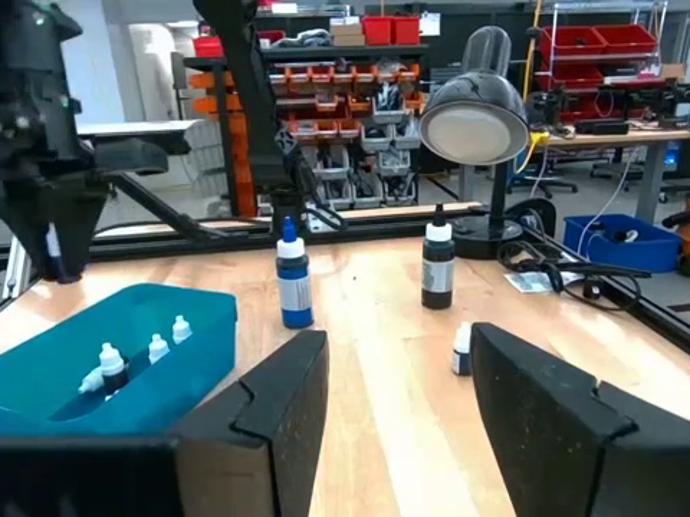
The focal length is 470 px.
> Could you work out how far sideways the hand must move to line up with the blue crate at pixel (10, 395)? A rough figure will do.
Around 11in left.
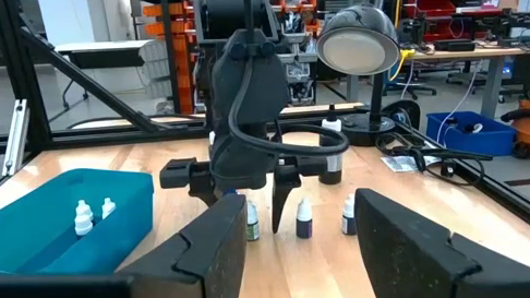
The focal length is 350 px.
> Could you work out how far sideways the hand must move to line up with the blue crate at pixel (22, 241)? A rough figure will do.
Around 11in left.
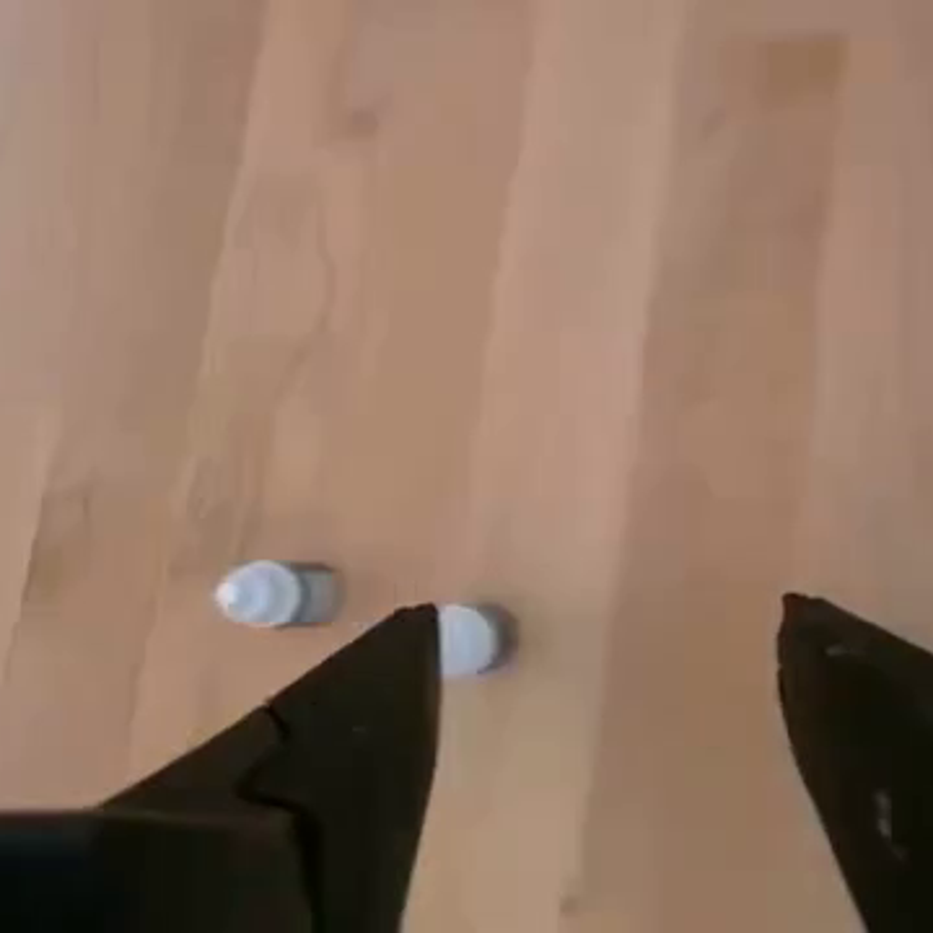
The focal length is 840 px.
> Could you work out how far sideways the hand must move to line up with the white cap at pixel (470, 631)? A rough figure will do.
Around 1in left.
